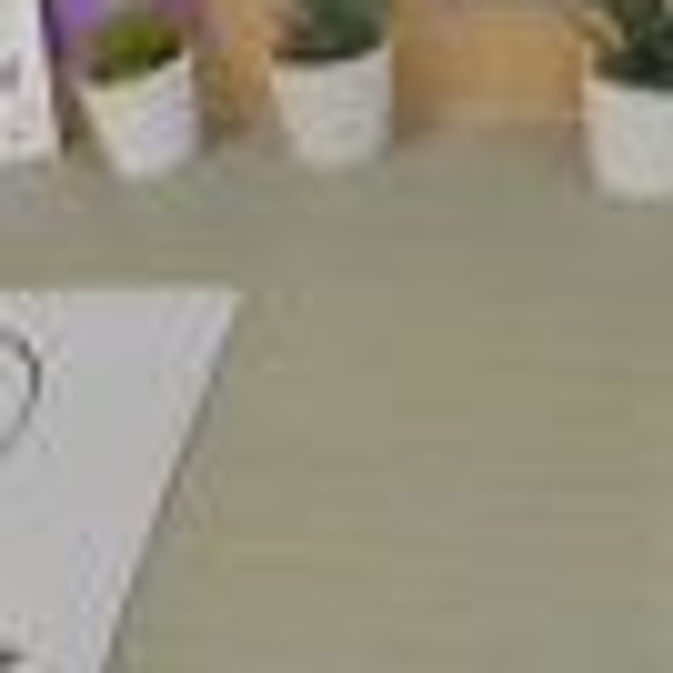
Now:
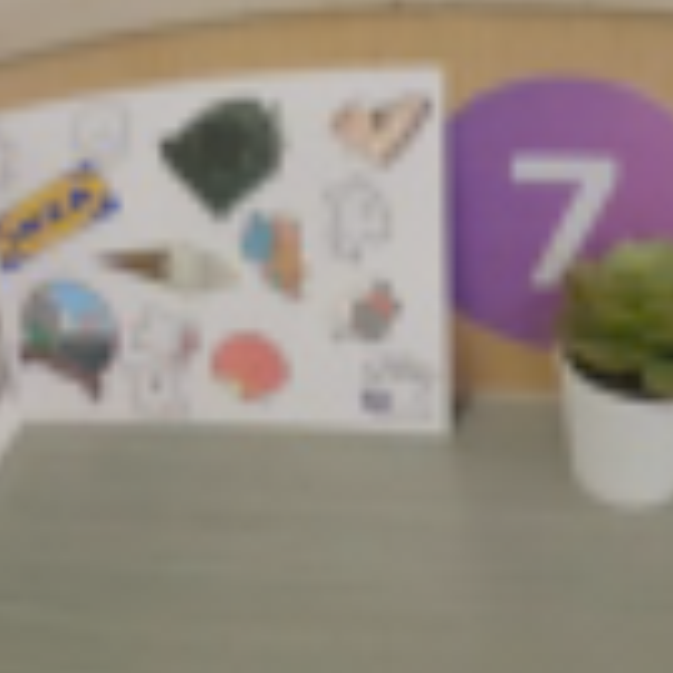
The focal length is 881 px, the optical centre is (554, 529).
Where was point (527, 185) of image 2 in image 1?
out of view
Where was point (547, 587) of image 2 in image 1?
[59, 225]
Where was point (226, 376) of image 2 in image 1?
out of view
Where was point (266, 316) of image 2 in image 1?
out of view
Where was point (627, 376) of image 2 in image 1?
[117, 77]
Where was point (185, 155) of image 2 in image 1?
out of view
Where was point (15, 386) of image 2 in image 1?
out of view
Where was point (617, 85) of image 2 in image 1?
out of view
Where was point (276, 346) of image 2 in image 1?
out of view
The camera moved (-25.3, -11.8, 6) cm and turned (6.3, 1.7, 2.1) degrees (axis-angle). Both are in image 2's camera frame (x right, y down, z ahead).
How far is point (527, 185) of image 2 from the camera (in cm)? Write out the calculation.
Same point in image 1: out of view, so can't triangulate
Estimated depth ≈ 29.7 cm
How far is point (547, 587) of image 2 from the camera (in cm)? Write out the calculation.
Same point in image 1: (59, 225)
Lens distortion: too large to triangulate
Estimated depth ≈ 30.6 cm
